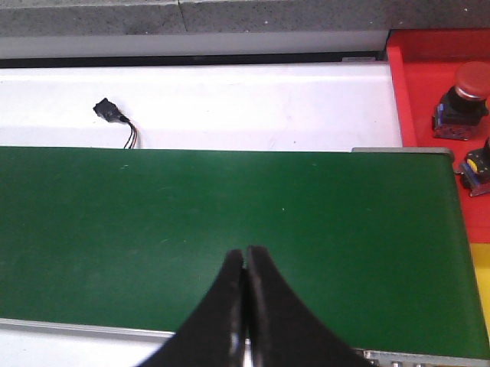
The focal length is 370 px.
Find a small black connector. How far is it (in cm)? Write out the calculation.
Pixel: (106, 110)
Edges: (98, 102), (118, 121)
Span in pixels = sqrt((118 - 98)^2 + (121 - 102)^2) = 28 px
Physical span ≈ 3.2 cm
Depth = focal length * physical span / span in pixels = 370 * 3.2 / 28 = 42.3 cm
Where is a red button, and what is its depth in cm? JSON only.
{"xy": [472, 74], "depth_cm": 31.8}
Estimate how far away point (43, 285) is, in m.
0.276
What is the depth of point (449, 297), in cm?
23.9
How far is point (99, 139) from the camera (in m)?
0.423
